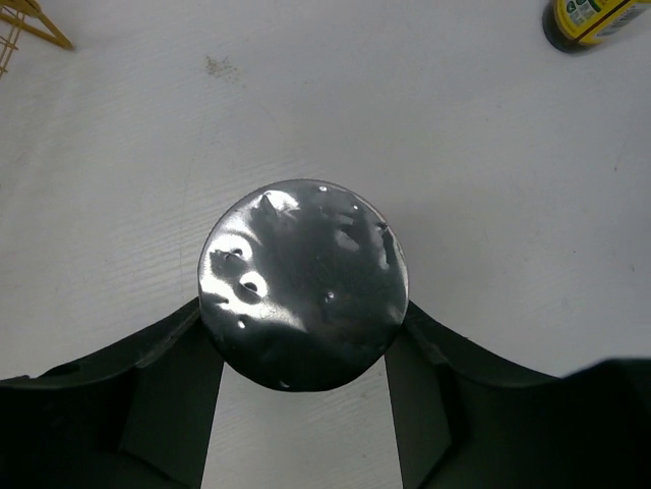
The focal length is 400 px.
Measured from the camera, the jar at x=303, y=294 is 10.0 cm away.
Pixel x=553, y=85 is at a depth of 26.2 cm.
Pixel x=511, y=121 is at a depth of 26.0 cm.
